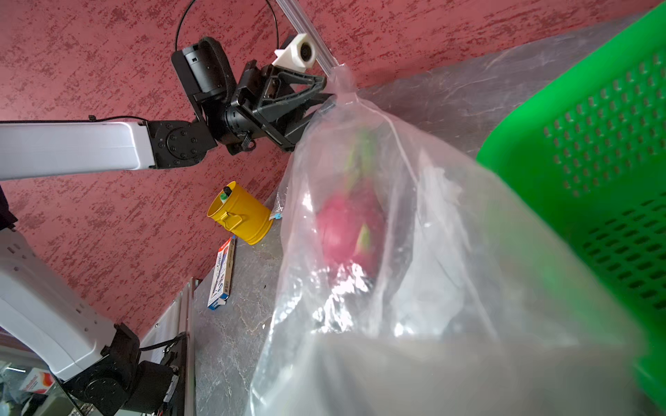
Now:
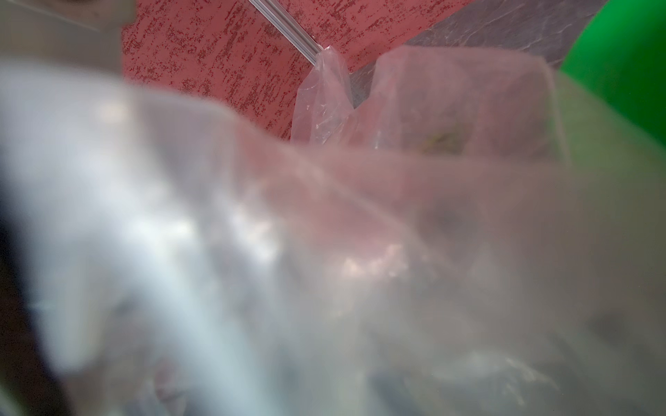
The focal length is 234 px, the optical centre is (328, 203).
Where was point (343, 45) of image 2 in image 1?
[355, 63]
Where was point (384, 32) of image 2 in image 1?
[392, 63]
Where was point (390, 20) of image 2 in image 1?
[399, 55]
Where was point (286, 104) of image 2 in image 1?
hidden
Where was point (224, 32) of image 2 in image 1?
[251, 27]
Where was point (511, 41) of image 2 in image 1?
[483, 102]
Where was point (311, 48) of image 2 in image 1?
[327, 58]
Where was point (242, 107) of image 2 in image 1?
hidden
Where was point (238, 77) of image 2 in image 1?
hidden
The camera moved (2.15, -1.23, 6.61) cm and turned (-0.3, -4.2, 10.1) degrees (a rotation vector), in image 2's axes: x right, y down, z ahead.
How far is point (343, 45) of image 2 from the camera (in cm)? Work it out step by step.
Same point in image 1: (355, 63)
Lens distortion: small, but non-square pixels can throw off triangulation
Depth ~ 59.6 cm
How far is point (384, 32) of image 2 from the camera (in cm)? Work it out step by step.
Same point in image 1: (392, 63)
Lens distortion: small, but non-square pixels can throw off triangulation
Depth ~ 49.5 cm
